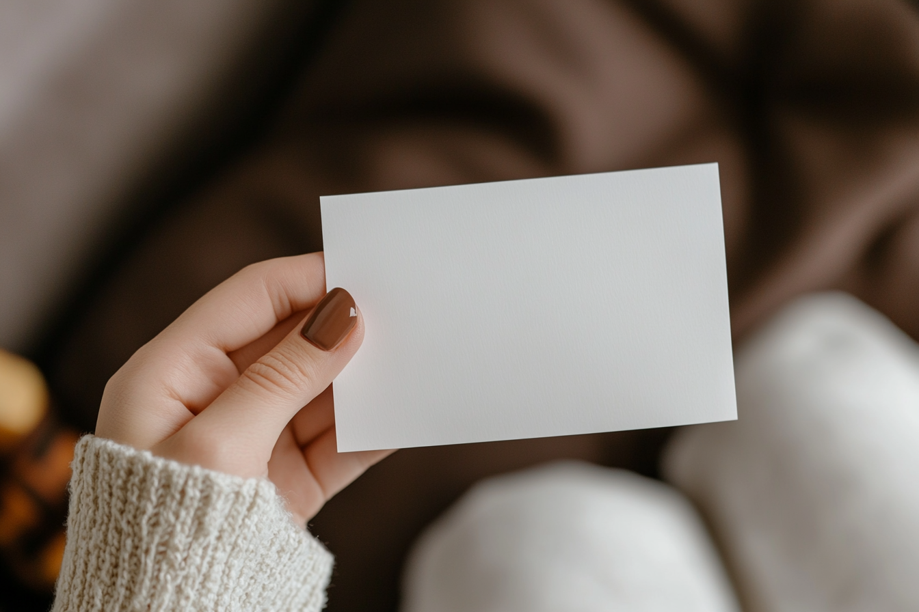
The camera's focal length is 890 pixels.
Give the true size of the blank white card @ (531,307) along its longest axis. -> 3.6 inches
